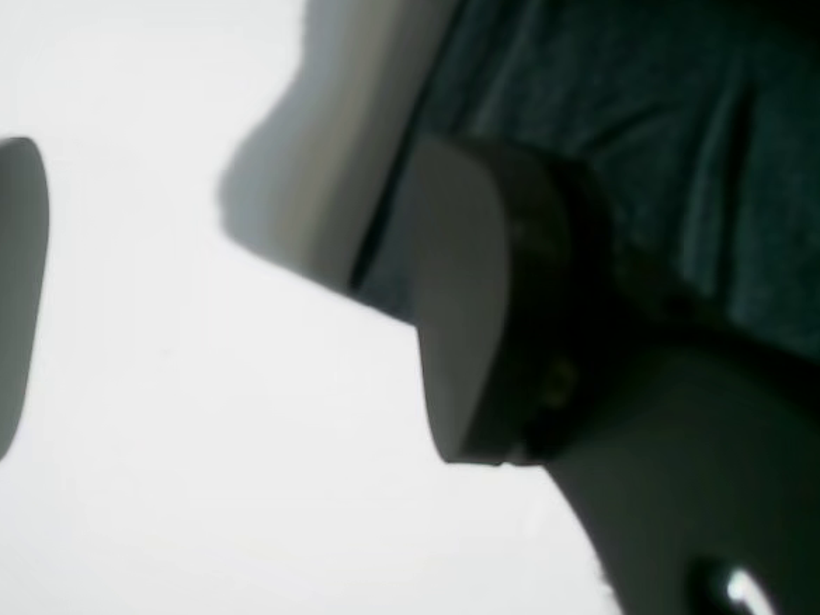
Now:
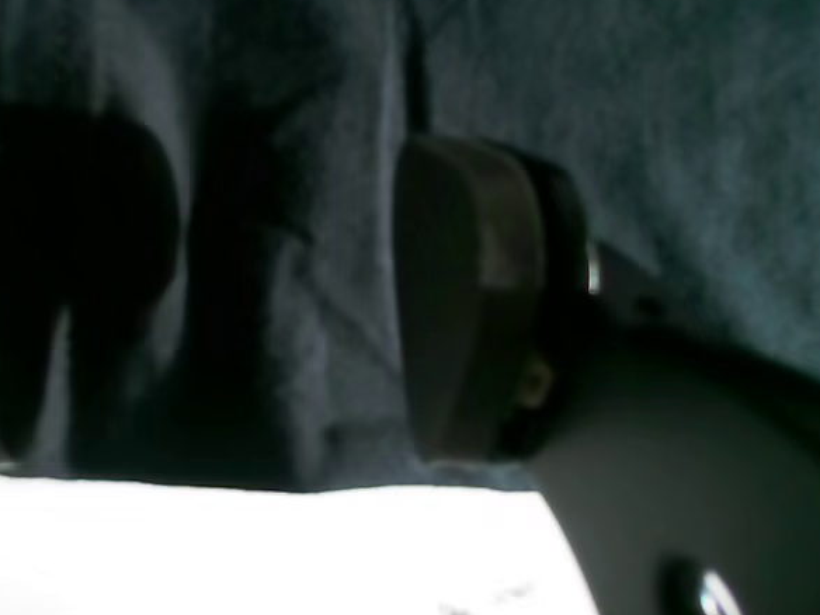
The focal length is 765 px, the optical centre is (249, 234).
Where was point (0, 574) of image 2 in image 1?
[325, 388]
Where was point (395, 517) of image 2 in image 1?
hidden
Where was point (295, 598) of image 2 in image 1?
[532, 495]
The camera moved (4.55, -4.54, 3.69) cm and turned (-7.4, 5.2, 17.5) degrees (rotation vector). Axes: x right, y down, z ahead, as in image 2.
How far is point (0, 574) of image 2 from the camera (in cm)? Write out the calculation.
Match in image 1: (325, 388)
Lens distortion: small
With the camera's turn undone = (325, 388) rotated by (7.4, -5.2, -17.5) degrees = (283, 269)
Shift in y = 269 - 574 = -305 px
Pixels from centre = 269 - 234 = 35 px
Depth = (focal length * move down - pixels from centre * move ahead) / shift = (765 * (-4.54) - 35 * 3.69) / (-305) = (-3473.1 - 129.15) / (-305) = -3602.25 / (-305) = 11.8 cm
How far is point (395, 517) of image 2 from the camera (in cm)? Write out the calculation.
Match in image 1: hidden, so can't triangulate
Estimated depth ~ 13.1 cm
